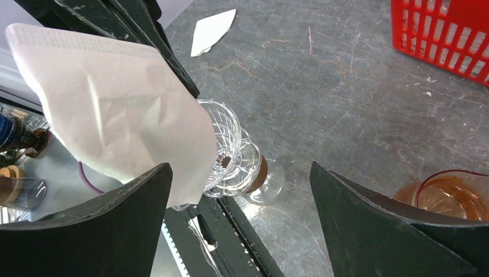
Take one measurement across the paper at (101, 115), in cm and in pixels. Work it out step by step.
Actual span ≈ 6.5 cm
Edge pixels: (79, 160), (138, 44)
Apparent span = √((138 − 79)² + (160 − 44)²) = 130 px
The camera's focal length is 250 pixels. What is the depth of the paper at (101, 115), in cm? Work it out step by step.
Distance = focal length × actual span ÷ apparent span = 250 × 6.5 ÷ 130 = 12.5 cm
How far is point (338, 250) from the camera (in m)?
0.108
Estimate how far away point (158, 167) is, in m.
0.135
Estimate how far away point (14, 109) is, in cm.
72.2
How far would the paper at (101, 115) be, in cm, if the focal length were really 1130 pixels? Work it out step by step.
Distance = focal length × actual span ÷ apparent span = 1130 × 6.5 ÷ 130 = 56.5 cm
